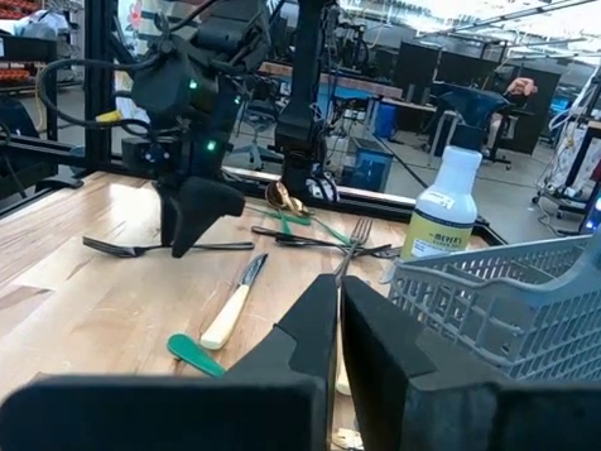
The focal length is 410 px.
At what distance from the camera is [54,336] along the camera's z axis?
1.102ft

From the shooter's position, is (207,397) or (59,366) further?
(59,366)

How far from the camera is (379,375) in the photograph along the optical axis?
0.070 metres

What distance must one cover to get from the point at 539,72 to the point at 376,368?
526.0 cm

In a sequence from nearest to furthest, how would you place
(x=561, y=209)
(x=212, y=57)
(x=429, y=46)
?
1. (x=212, y=57)
2. (x=561, y=209)
3. (x=429, y=46)

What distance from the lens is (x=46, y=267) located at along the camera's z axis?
42.7 centimetres

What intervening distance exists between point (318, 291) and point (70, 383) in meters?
0.063

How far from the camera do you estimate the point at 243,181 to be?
76.5cm

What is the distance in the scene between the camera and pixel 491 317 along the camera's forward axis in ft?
0.657

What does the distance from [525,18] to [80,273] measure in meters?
4.977

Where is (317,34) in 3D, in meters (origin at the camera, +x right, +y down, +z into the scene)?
(0.027, -0.296, 0.633)

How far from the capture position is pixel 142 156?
1.411 feet

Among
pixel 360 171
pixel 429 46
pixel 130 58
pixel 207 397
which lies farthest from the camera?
pixel 429 46

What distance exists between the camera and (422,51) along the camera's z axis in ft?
14.099

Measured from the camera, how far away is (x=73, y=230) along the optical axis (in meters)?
0.511

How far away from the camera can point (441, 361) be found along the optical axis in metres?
0.063

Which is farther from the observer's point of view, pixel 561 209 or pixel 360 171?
pixel 561 209

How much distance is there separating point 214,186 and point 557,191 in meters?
4.145

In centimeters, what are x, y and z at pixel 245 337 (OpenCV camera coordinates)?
(-5.1, 10.3, 37.9)

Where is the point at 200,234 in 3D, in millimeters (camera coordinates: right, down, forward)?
(-116, 10, 474)

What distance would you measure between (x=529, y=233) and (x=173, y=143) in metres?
3.328

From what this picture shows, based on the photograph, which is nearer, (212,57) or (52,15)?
(212,57)

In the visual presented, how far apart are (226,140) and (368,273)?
0.822 ft
